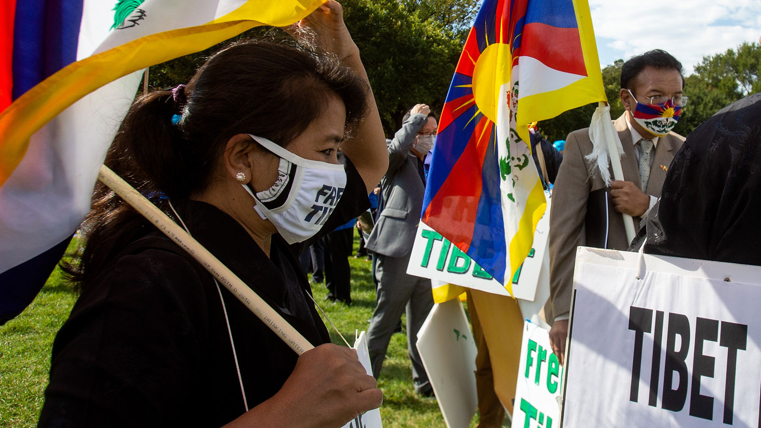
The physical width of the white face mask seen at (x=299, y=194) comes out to 14 cm.
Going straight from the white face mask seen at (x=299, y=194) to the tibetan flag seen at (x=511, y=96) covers 88 cm.
